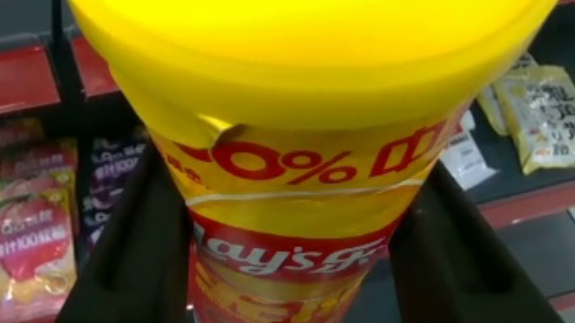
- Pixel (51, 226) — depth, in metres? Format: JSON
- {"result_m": 0.668}
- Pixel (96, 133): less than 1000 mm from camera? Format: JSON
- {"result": true}
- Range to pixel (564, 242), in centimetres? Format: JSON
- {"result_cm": 117.1}
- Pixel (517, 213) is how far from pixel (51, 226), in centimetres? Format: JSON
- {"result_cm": 65.0}
